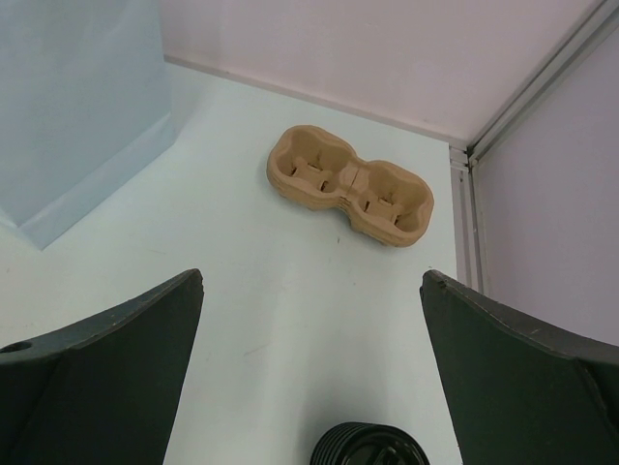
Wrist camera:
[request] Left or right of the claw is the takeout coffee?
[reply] right
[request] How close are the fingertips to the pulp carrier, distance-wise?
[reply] ~325mm
